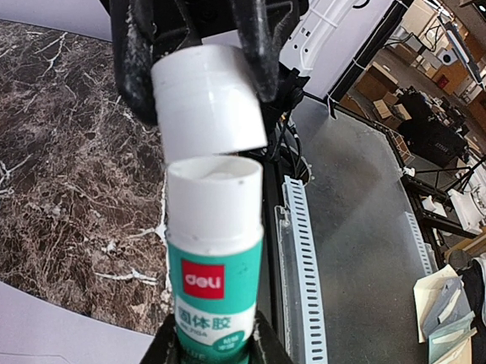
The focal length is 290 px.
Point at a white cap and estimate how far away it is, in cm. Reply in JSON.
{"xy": [207, 104], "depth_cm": 5.4}
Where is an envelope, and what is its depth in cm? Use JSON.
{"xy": [15, 332], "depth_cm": 21.6}
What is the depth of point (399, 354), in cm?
34.4
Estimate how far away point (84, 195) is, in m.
0.345
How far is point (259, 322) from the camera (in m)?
0.076
